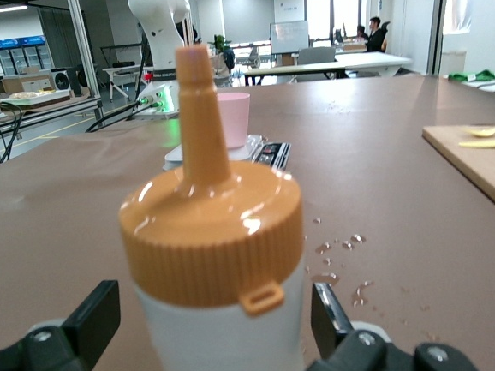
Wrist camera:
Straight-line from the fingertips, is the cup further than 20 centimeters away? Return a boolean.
true
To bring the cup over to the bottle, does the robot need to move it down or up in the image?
down
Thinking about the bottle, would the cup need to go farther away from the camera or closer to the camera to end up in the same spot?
closer
